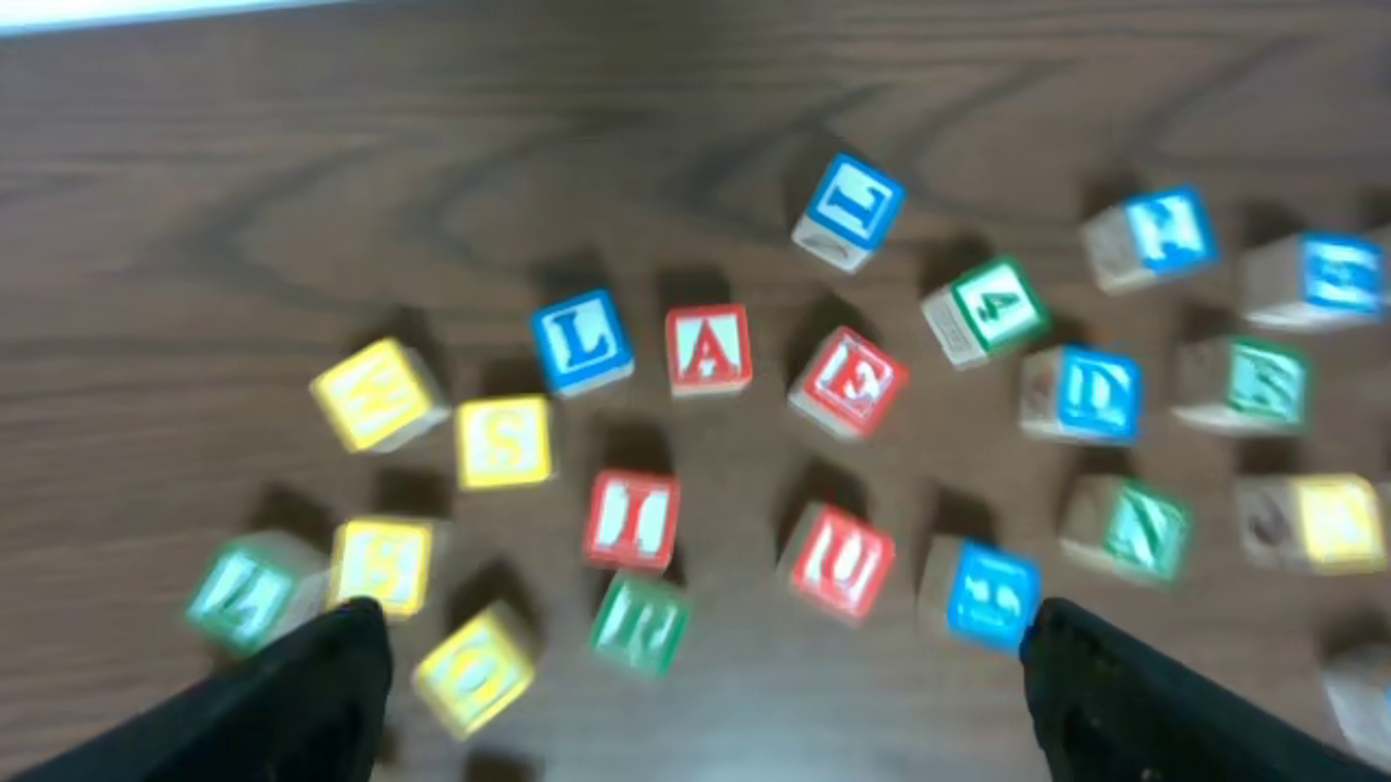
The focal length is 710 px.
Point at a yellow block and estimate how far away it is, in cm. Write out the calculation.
Location: (505, 424)
Endpoints: (458, 444), (549, 439)
Apparent size = sqrt((549 - 458)^2 + (444 - 439)^2) = 91 px
Real size ≈ 3.2 cm
Depth = focal length * real size / apparent size = 710 * 3.2 / 91 = 25.0 cm
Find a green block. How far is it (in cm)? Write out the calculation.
Location: (644, 611)
Endpoints: (623, 666), (659, 582)
Apparent size = sqrt((659 - 623)^2 + (666 - 582)^2) = 91 px
Real size ≈ 3.1 cm
Depth = focal length * real size / apparent size = 710 * 3.1 / 91 = 24.2 cm
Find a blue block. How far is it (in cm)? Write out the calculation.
Location: (581, 344)
Endpoints: (566, 302), (597, 386)
Apparent size = sqrt((597 - 566)^2 + (386 - 302)^2) = 90 px
Real size ≈ 3.2 cm
Depth = focal length * real size / apparent size = 710 * 3.2 / 90 = 25.2 cm
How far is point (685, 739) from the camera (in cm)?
27.4
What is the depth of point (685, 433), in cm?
28.6
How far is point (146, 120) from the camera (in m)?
0.28
